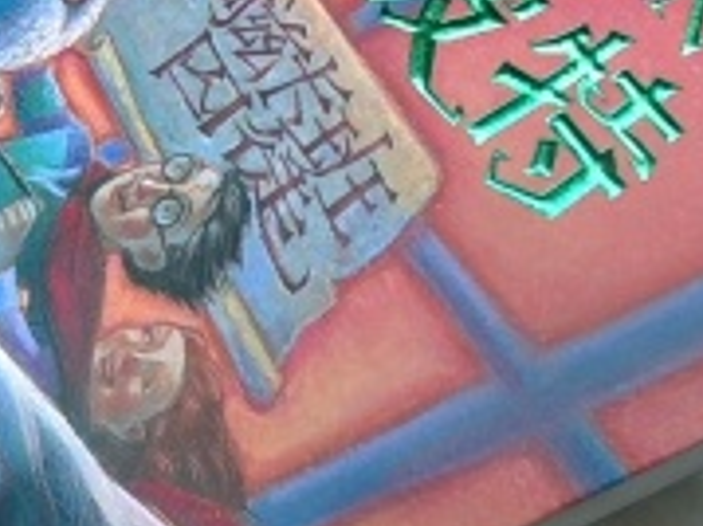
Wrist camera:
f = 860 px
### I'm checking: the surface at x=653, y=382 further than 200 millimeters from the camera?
no

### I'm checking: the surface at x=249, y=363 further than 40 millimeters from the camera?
yes

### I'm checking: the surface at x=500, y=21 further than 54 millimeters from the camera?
yes

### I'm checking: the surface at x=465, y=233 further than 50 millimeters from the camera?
yes

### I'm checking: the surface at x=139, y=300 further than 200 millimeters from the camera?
no

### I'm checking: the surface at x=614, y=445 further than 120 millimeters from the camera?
no

